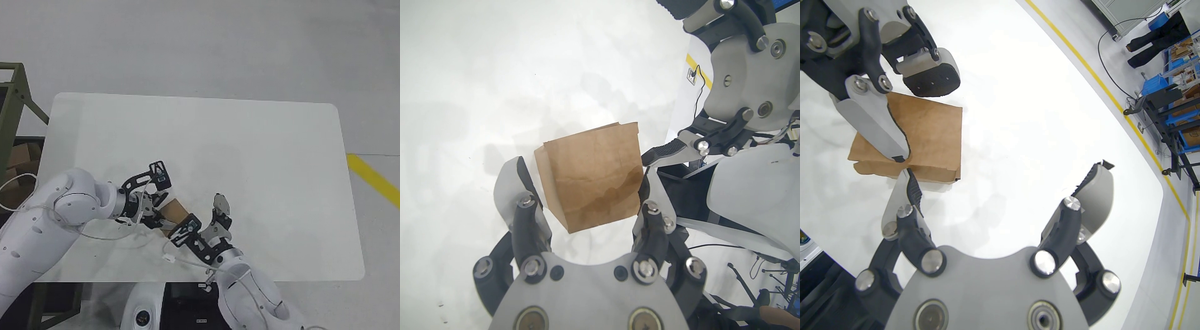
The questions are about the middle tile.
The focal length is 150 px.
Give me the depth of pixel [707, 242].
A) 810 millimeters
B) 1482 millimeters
B
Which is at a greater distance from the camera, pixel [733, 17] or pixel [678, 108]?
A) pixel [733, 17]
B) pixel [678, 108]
B
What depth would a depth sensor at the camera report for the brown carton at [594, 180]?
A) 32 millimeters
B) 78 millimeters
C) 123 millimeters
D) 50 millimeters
C
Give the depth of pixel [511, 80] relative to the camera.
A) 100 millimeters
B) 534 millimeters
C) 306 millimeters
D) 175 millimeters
D
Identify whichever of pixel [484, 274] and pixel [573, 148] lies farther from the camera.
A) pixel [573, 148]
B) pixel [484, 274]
A
